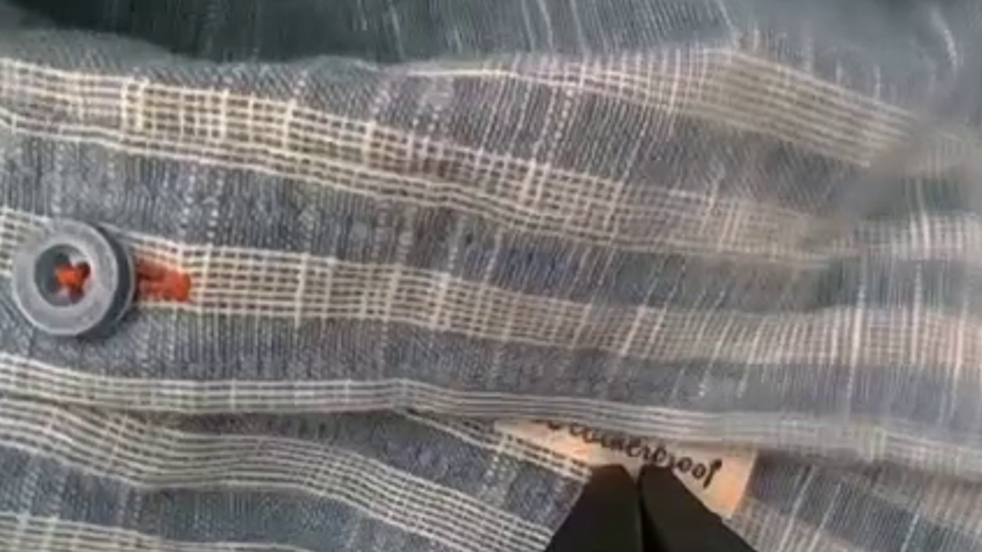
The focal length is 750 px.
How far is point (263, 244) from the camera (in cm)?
10.0
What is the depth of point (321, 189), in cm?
9.9
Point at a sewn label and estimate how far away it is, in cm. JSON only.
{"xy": [711, 469], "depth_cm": 11.5}
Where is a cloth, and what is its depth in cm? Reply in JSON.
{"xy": [929, 325], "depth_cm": 11.7}
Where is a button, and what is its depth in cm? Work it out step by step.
Position in the image: (73, 265)
Opposite edges: (12, 279), (135, 279)
Span in the image = 135 - 12 = 123 px
Real span ≈ 1.7 cm
Depth = focal length · real span / span in the image = 750 · 1.7 / 123 = 10.4 cm
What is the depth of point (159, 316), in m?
0.101
